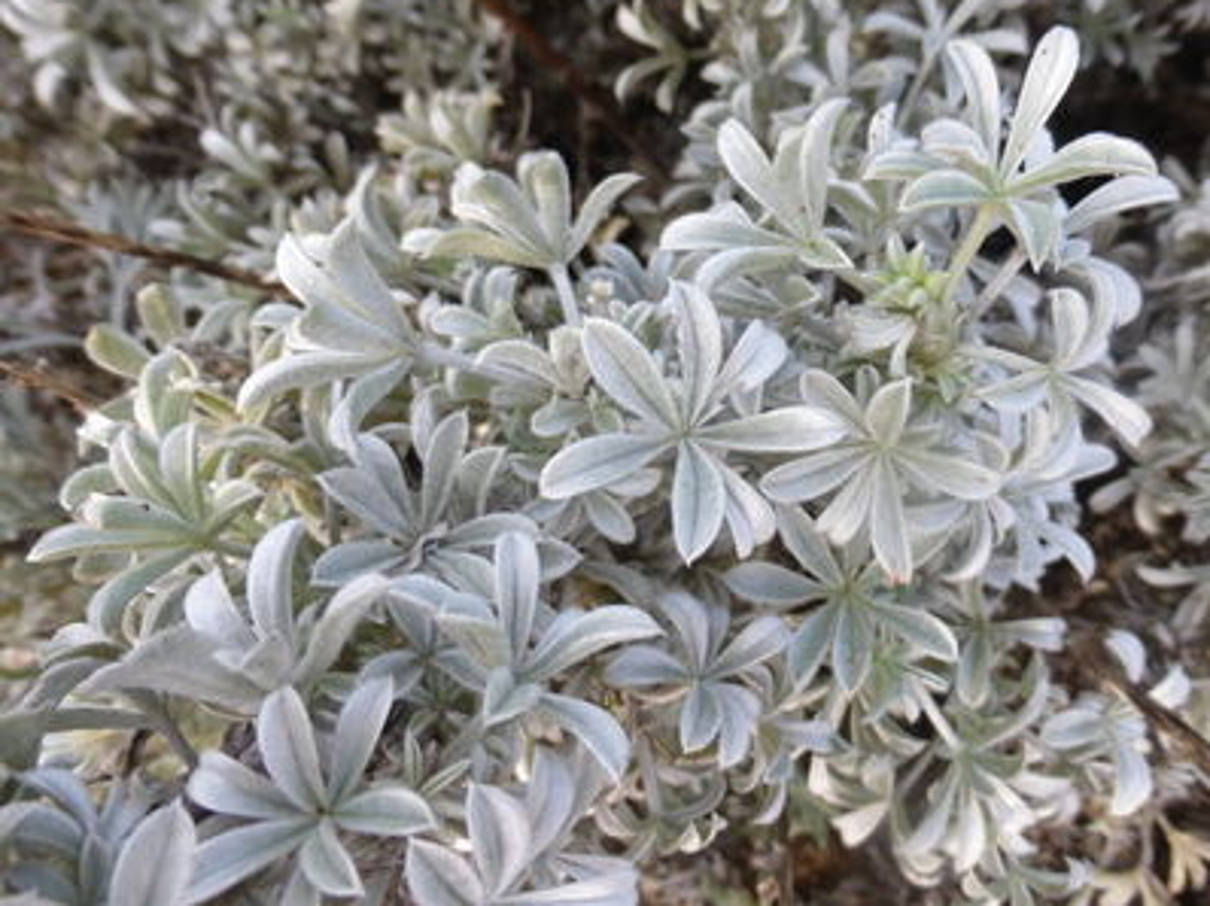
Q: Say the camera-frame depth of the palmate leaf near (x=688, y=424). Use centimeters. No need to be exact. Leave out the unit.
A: 24
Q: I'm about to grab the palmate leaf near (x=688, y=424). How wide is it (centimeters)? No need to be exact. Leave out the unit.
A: 4
